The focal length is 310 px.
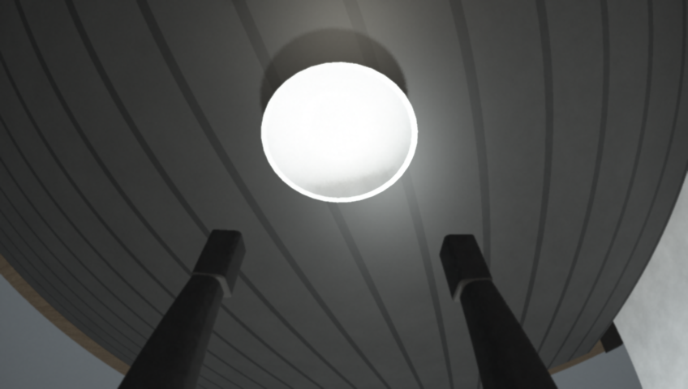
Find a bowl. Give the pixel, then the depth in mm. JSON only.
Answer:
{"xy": [339, 132], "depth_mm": 198}

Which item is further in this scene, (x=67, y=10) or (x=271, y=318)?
(x=271, y=318)

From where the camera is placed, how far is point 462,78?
0.584 ft

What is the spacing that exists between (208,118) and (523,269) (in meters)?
0.336

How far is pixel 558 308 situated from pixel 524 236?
213 mm

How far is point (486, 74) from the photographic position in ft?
0.576

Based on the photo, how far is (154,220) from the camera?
0.253m

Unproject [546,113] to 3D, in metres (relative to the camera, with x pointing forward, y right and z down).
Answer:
(0.188, 0.149, -0.060)

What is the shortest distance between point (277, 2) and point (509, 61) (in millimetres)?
148

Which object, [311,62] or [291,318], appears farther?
[291,318]

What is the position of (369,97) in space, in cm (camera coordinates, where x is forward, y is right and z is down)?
(18.3, 1.6, -5.9)

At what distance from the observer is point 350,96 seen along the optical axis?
183mm

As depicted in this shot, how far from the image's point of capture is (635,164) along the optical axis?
211 mm

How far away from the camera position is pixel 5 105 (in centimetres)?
16.7

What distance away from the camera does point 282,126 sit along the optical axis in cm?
18.7

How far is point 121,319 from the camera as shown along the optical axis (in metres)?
0.389

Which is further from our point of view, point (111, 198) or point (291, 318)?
point (291, 318)

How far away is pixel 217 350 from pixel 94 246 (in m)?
0.250
